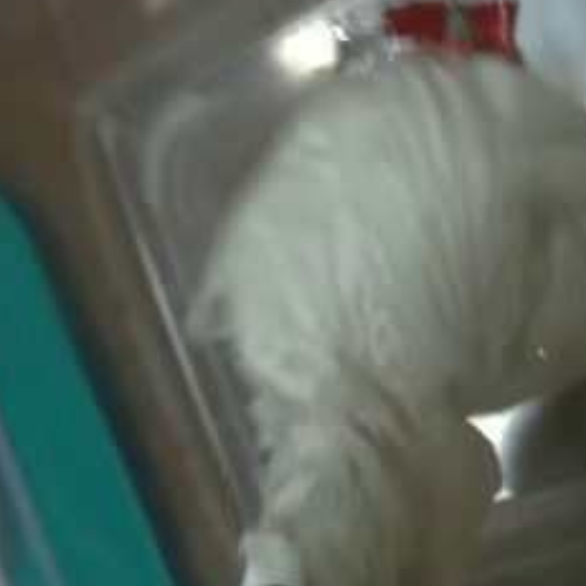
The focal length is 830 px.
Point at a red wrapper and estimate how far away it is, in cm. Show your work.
Pixel: (457, 29)
Opposite edges: (386, 30), (513, 30)
Size in the image = 513 - 386 = 127 px
Physical size: about 3.8 cm
Distance = focal length * physical size / size in the image = 830 * 3.8 / 127 = 24.8 cm
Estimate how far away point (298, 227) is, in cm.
11.3
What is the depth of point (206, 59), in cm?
26.0
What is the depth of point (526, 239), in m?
0.12
